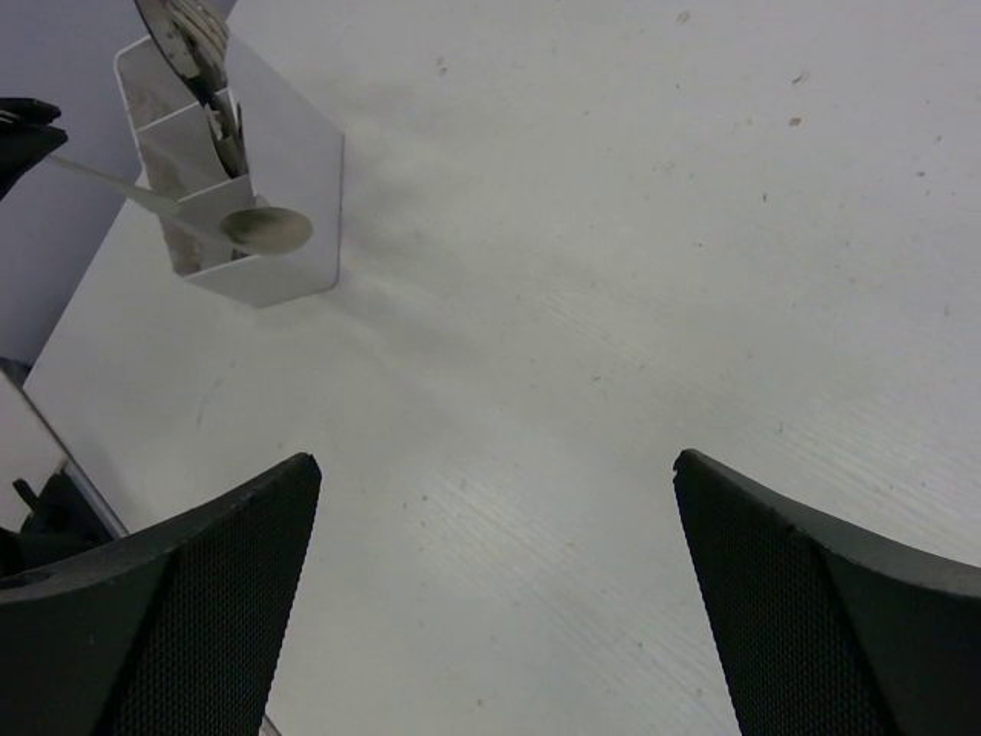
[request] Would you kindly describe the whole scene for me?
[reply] A mostly empty, off-white surface with small dark specks and marks fills most of the view. In the upper left, a white divided holder has utensils in it, and a dark object reaches in from the left edge. Two dark, textured gripper fingers extend into the frame from the lower left and lower right.
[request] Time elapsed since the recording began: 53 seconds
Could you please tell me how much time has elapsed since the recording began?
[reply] 53 seconds have elapsed since the recording began.
[request] How far are you from the containers at (292, 169)? Measure from the fingertips.
[reply] 35.2 cm
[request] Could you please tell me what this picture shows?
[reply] It shows a pale, speckled tabletop seen between two dark gripper fingers, with a white compartmented holder containing utensils near the upper left.
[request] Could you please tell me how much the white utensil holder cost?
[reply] Sorry, the photo can't show that.
